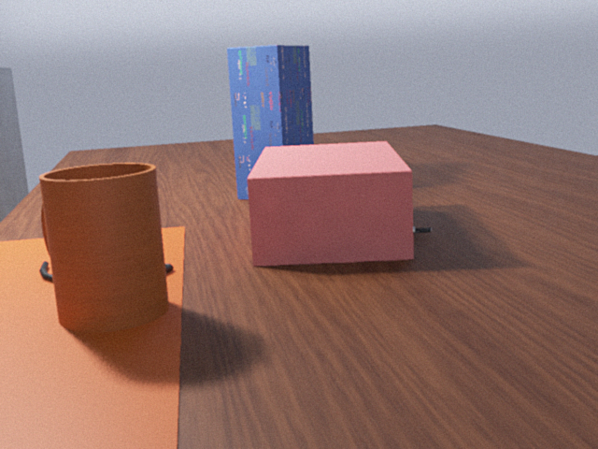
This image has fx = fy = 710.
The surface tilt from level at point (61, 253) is 90°.
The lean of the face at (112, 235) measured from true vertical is 0°.
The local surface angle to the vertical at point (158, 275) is 0°.
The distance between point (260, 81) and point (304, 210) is 34.9 centimetres.
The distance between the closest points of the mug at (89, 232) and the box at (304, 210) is 10.9 centimetres.
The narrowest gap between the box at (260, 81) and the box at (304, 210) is 8.2 centimetres.
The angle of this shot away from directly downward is 77°.
